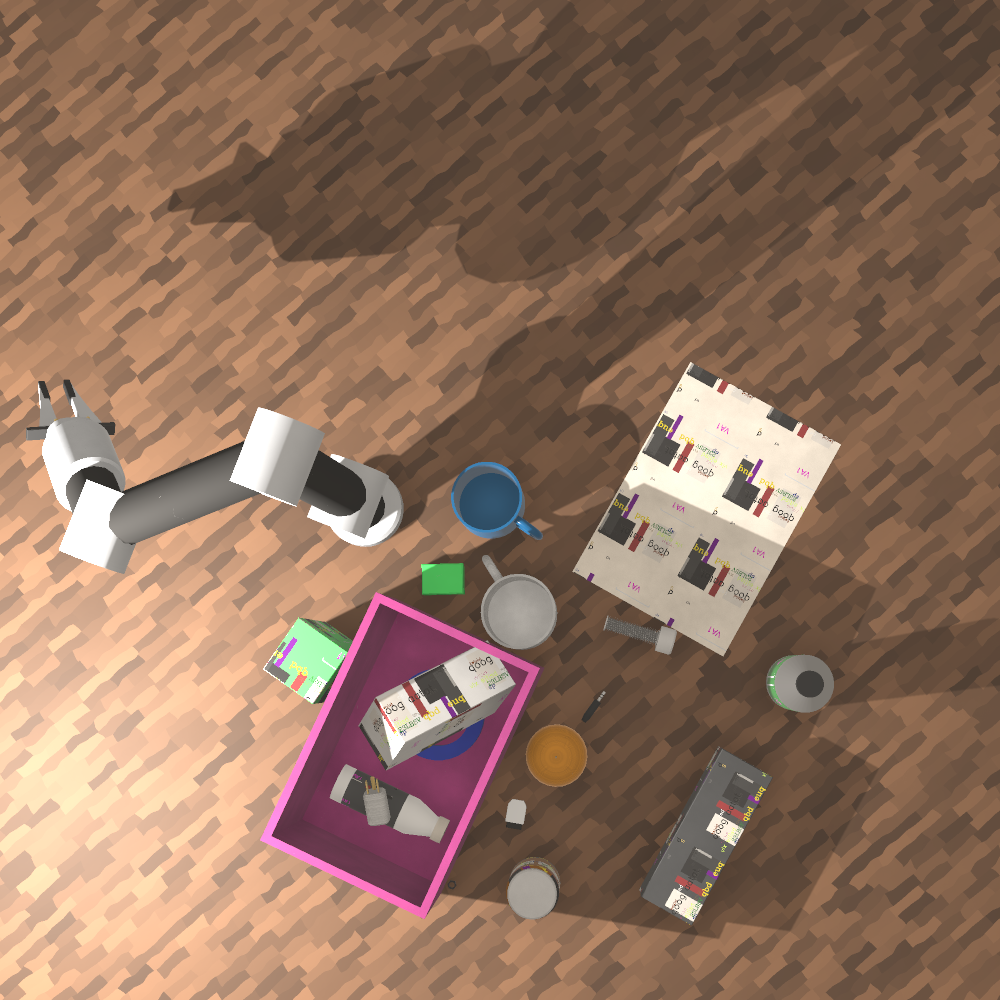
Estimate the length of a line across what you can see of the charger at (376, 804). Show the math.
Real size ≈ 5.6 cm
Opposite edges: (371, 777), (380, 824)
Size in the image = √((380 − 371)² + (824 − 777)²) = 48 px
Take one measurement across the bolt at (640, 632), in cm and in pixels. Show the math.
Real size ≈ 8.5 cm
Opposite edges: (605, 623), (673, 642)
Size in the image = √((673 − 605)² + (642 − 623)²) = 71 px
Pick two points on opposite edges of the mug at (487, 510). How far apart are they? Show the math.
Real size ≈ 8.2 cm
Opposite edges: (462, 522), (523, 494)
Size in the image = √((523 − 462)² + (522 − 494)²) = 67 px
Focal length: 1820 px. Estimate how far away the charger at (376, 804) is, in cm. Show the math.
Depth = focal length × real size / size in the image = 1820 × 5.6 / 48 = 212.3 cm
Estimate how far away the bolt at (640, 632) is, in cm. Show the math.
Depth = focal length × real size / size in the image = 1820 × 8.5 / 71 = 217.9 cm
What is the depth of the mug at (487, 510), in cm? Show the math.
Depth = focal length × real size / size in the image = 1820 × 8.2 / 67 = 222.7 cm
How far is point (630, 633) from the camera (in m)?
2.191
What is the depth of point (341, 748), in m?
2.214
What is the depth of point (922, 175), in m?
2.246
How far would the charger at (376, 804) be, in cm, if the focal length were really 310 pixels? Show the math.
Depth = focal length × real size / size in the image = 310 × 5.6 / 48 = 36.2 cm
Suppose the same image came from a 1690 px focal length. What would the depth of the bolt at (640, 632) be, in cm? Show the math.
Depth = focal length × real size / size in the image = 1690 × 8.5 / 71 = 202.3 cm
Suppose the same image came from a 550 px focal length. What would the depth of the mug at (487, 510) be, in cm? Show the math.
Depth = focal length × real size / size in the image = 550 × 8.2 / 67 = 67.3 cm
